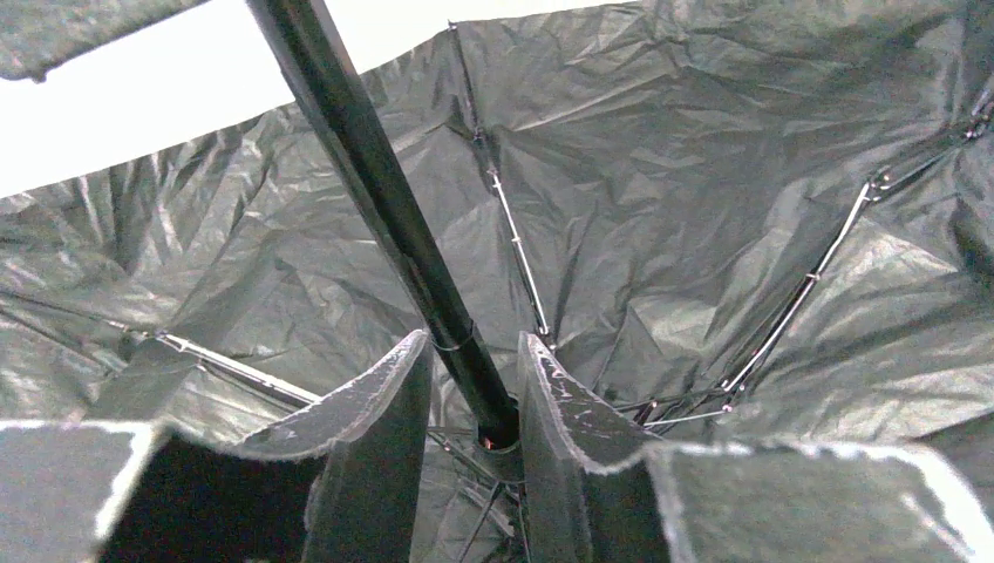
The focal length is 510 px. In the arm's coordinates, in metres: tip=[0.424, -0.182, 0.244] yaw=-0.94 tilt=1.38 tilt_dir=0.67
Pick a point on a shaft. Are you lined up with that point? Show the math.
Shaft: pixel (352, 153)
Going straight down, the gripper lands at: (475, 344)
Error right in the image: about -0.004 m
Error up in the image: about 0.003 m
Image right, in the arm's axes = (cos(yaw), sin(yaw)) = (cos(-0.94), sin(-0.94)) = (0.590, -0.808)
Image up, in the arm's axes = (-sin(yaw), cos(yaw)) = (0.808, 0.590)
Move = error right * image right + error up * image up = -0.004 * (0.590, -0.808) + 0.003 * (0.808, 0.590) = (0.000, 0.005) m
Target = tip + move = (0.424, -0.182) + (0.000, 0.005) = (0.424, -0.177) m
Distance to move = sqrt(0.000^2 + 0.005^2) = 0.005 m
Lined up (within 0.02 m)? 0.005 < 0.02, so yes
